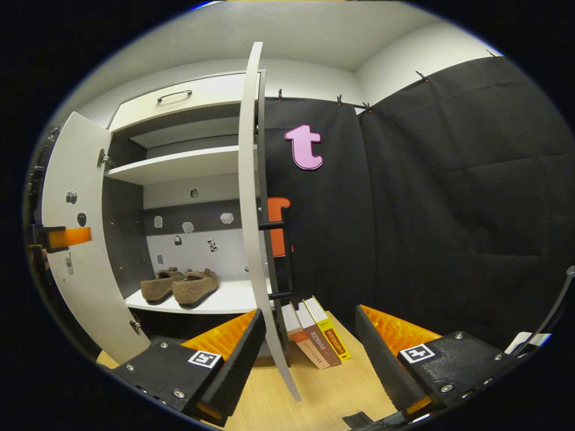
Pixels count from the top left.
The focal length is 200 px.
How far is the spot at (171,244) from me, looking through this camera (centimeters)? Return JSON.
=> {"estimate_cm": 67.5}
Estimate the camera's range to the spot at (211,281). Use centimeters. Return JSON.
=> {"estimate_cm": 56.5}
Quick one: depth of the spot at (192,206) (centimeters)? Return JSON.
=> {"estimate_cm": 69.5}
What's the depth to the spot at (279,97) (centimeters)? Return JSON.
=> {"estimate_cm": 89.2}
What's the depth of the spot at (375,220) in this frame (centimeters)? Return JSON.
=> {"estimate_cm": 94.0}
Compare the spot at (258,100) with the spot at (188,254): which one is closer to the camera? Return JSON.
=> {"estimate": "spot at (258,100)"}
